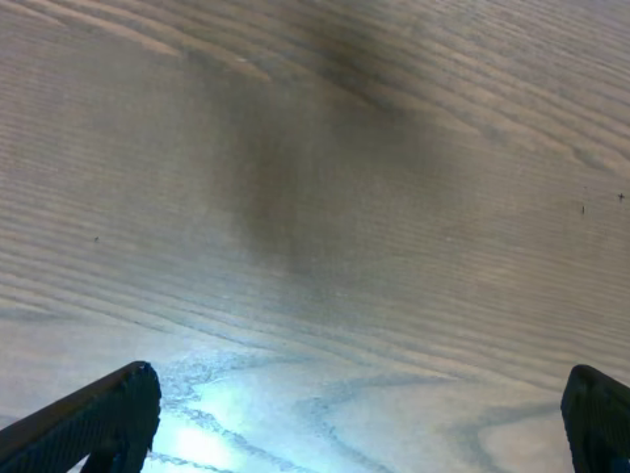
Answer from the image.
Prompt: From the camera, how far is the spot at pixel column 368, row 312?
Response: 293 mm

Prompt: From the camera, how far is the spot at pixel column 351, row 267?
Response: 295 mm

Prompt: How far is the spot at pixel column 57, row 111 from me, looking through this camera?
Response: 286 mm

